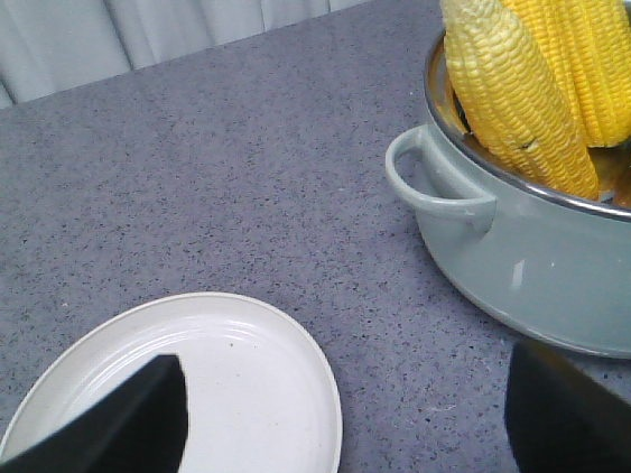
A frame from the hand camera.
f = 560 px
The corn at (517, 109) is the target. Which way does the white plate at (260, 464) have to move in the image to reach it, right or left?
right
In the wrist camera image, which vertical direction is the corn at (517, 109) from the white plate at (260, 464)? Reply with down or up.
up
